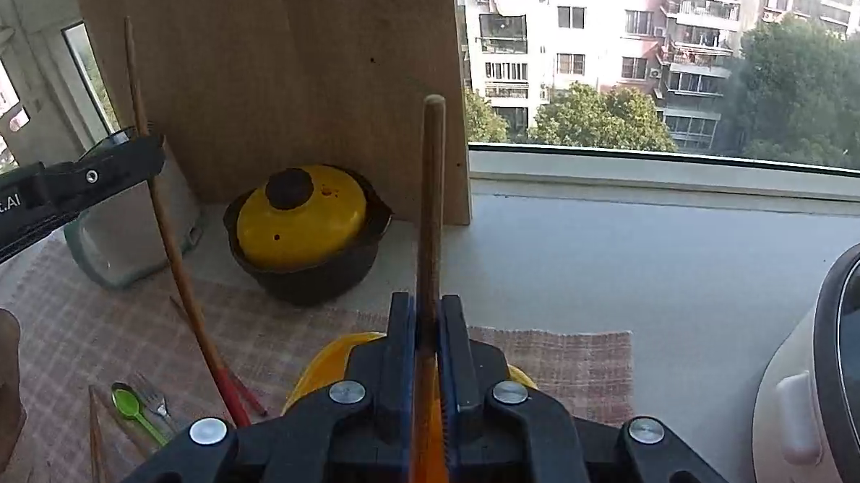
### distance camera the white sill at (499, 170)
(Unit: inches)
Somewhere near 22.9 in.

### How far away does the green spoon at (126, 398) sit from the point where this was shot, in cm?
The camera is 37.7 cm from the green spoon at (126, 398).

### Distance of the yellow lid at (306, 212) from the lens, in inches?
Roughly 17.3 in from the viewpoint.

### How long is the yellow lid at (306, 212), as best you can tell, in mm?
Probably 145 mm.

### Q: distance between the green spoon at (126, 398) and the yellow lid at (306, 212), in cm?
About 30.5 cm, straight-line.

